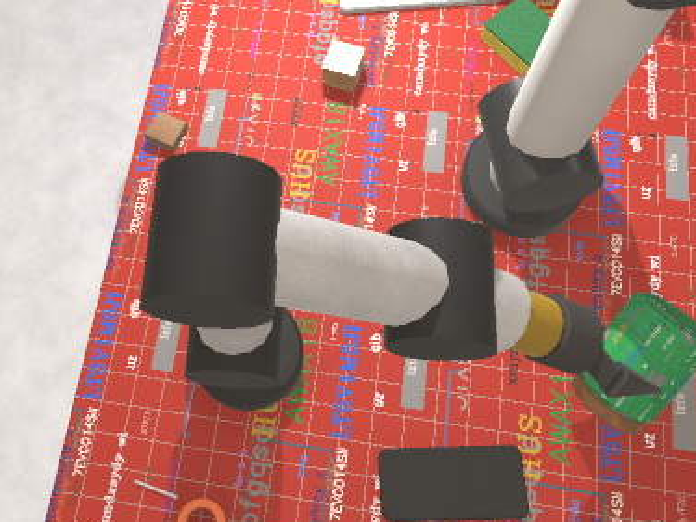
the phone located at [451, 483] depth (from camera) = 0.938 m
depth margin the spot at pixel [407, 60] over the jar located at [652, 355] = 0.236 m
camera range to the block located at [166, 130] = 1.041 m
